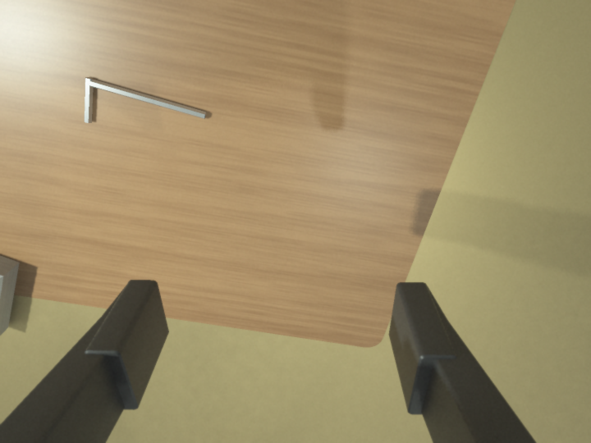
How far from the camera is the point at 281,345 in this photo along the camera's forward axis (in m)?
0.323

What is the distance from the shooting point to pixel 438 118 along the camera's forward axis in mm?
232

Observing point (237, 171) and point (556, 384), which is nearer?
point (237, 171)

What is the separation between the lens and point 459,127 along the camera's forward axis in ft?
0.768

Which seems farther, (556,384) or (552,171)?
(556,384)

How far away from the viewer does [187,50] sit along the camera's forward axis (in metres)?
0.217

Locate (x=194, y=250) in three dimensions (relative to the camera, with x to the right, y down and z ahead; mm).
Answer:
(-72, 21, 280)

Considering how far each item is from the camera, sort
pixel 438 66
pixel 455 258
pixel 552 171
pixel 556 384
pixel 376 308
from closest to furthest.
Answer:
pixel 438 66 → pixel 552 171 → pixel 455 258 → pixel 376 308 → pixel 556 384

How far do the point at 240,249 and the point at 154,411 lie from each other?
0.204 metres

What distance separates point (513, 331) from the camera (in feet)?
1.018

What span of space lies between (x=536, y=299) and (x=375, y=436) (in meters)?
0.200

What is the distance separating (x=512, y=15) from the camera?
20.6 centimetres

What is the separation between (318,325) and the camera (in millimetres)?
311

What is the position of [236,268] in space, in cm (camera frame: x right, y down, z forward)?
(-4.3, 3.5, 28.7)

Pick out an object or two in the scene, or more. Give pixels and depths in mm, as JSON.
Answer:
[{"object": "hex key", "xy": [134, 96], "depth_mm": 226}]

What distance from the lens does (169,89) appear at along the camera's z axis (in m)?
0.227

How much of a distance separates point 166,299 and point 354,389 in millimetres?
182

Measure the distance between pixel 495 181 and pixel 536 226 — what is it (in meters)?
0.048
